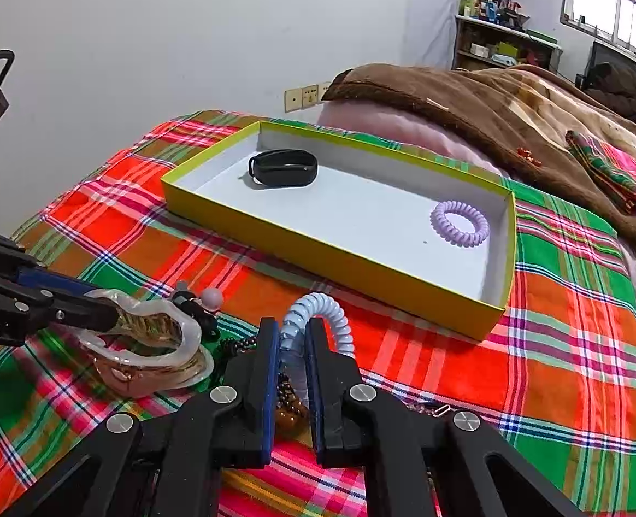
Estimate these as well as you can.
Query: what depth is the point at (x=230, y=257) at
Roughly is fine.
Result: 24 centimeters
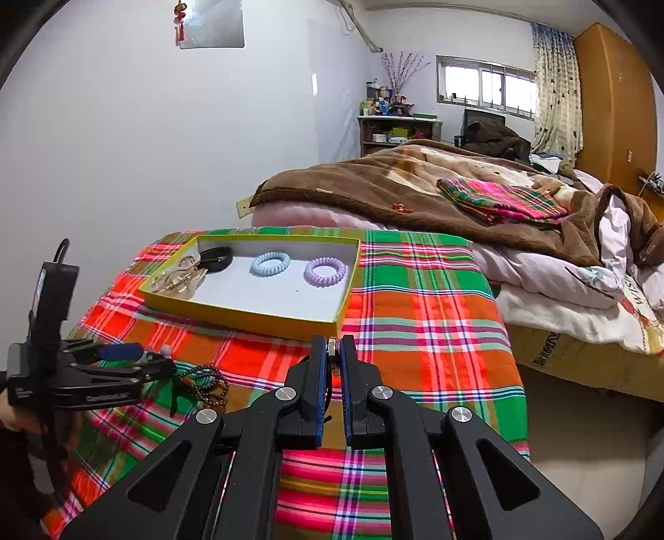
Query: what depth is the point at (x=303, y=435) at
Roughly is fine.
Result: 6 centimeters
